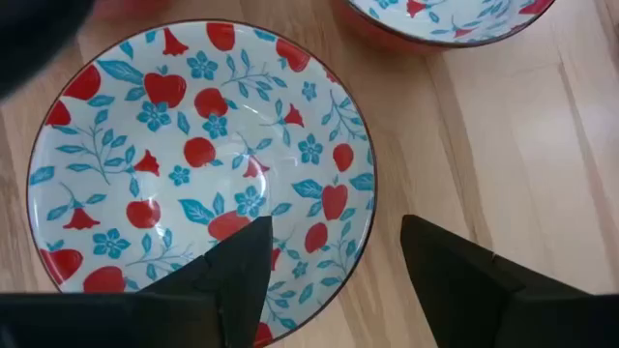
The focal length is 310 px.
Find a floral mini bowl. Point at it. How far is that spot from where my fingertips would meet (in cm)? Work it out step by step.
Where the fingertips would meet: pixel (340, 231), depth: about 11.0 cm
Floral mini bowl: pixel (203, 133), depth: about 14.5 cm
Ahead = object depth - fingertip depth = 14.5 - 11.0 = 3.5 cm
Right of the fingertips: about -6.0 cm
Down from the fingertips: about -3.9 cm
Total distance = sqrt(ahead^2 + right^2 + down^2) = sqrt(3.5^2 + (-6.0)^2 + (-3.9)^2) = 8.0 cm
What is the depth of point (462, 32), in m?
0.153
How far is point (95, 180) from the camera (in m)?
0.122
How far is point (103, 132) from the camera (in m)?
0.123
